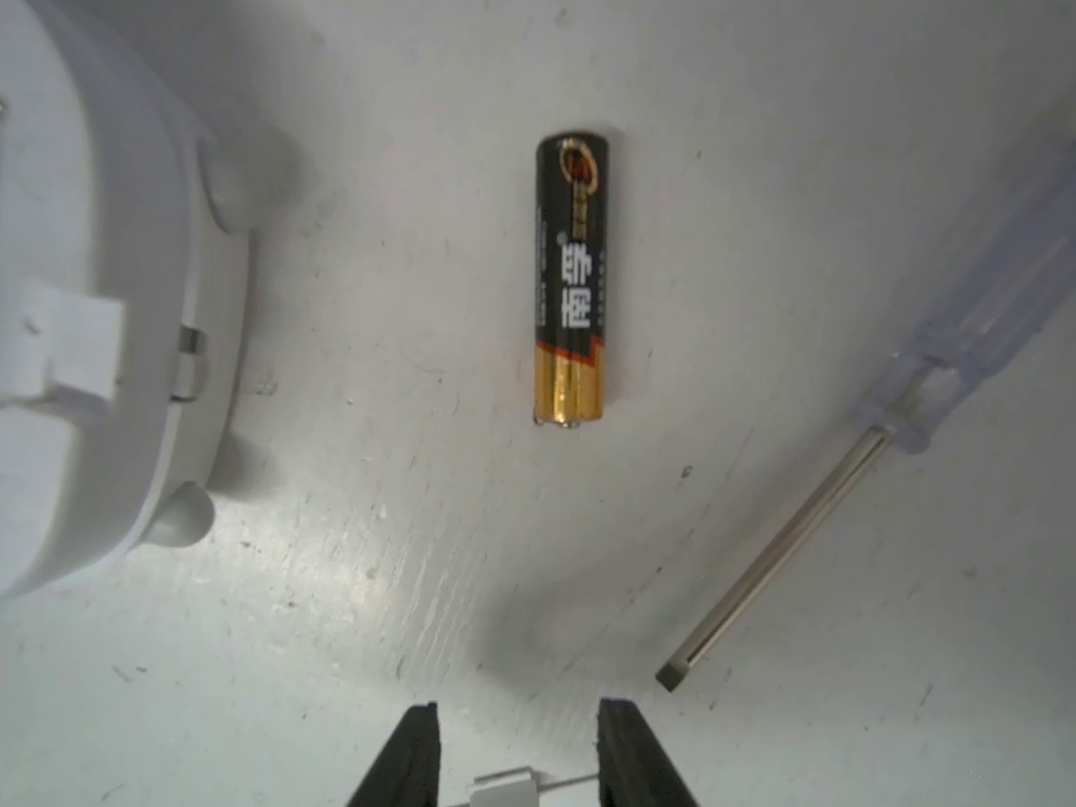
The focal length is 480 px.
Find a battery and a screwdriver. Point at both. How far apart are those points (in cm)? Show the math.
Battery: at (570, 283), depth ≈ 9.2 cm
Screwdriver: at (880, 443), depth ≈ 10.7 cm
Offset across the image ≈ 7.7 cm
Depth offset = 10.7 - 9.2 = 1.5 cm
Total distance = √(offset across the image² + depth offset²) = √(7.7² + 1.5²) = 7.8 cm
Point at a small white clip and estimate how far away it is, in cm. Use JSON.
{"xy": [499, 803], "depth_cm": 12.0}
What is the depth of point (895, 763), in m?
0.122
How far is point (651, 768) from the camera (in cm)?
7.2
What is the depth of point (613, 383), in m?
0.106
